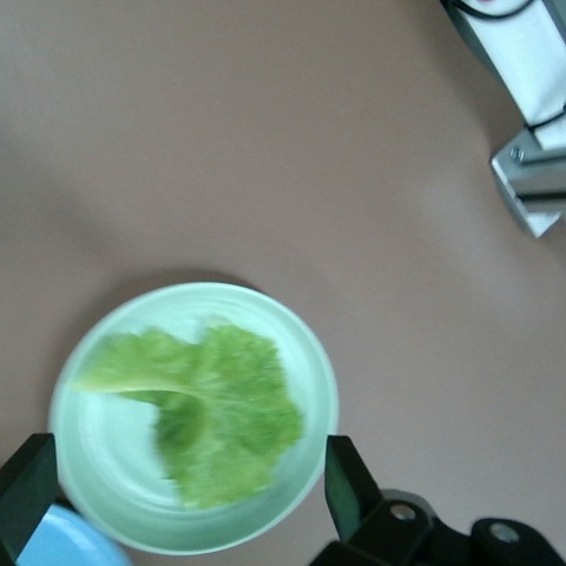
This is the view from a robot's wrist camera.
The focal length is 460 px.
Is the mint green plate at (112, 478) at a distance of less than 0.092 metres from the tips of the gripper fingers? No.
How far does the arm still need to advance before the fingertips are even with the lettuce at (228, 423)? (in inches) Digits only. 6.1
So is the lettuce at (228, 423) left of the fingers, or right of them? right
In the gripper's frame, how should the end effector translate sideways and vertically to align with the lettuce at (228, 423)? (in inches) 0.6 right, then 1.9 down
